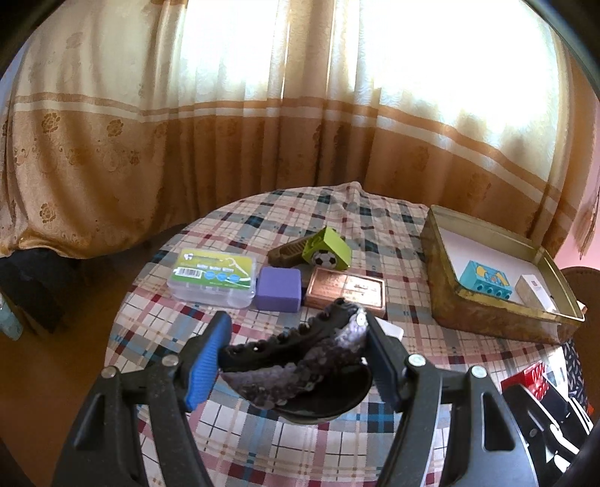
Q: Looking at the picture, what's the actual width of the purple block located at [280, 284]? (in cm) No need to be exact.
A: Roughly 4 cm
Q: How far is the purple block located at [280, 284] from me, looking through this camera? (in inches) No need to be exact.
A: Roughly 8 in
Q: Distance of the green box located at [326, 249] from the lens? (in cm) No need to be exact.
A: Roughly 22 cm
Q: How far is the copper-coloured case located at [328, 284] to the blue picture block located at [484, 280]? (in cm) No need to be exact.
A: Roughly 18 cm
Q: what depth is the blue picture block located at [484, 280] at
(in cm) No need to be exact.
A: Roughly 19 cm
